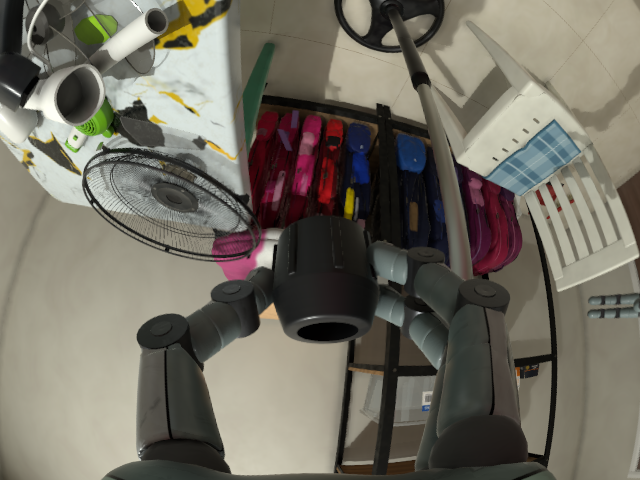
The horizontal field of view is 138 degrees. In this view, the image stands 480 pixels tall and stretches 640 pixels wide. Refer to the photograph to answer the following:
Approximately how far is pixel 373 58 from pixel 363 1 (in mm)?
246

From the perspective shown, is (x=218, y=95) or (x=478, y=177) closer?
(x=218, y=95)

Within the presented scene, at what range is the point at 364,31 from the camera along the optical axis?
0.75m

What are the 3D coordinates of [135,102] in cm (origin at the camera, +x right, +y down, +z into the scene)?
(-28.0, -20.8, 29.6)

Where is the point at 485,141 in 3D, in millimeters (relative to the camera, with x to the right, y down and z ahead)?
(485, -289, 637)

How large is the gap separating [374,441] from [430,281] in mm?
1172

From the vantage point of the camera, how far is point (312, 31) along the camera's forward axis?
77.4cm

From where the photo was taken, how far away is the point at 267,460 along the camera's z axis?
2.601 ft

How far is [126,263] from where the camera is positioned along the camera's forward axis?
102.6 cm

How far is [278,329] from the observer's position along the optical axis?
103.8 centimetres

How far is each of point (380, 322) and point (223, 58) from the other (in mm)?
1109

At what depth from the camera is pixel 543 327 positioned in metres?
1.22

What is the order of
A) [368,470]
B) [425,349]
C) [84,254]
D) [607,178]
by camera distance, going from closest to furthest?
[425,349] < [607,178] < [368,470] < [84,254]

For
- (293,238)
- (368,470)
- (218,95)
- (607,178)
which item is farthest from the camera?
(368,470)

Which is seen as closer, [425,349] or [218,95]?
[425,349]

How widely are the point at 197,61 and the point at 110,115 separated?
19.9 cm

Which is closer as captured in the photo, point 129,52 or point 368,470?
point 129,52

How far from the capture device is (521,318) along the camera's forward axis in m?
1.23

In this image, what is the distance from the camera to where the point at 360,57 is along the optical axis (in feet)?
2.82

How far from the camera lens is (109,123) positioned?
31.2cm

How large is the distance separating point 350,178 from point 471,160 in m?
0.41

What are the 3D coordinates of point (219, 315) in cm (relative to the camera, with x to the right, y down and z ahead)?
(-3.6, 2.7, 8.9)

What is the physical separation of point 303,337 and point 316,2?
3.373 feet
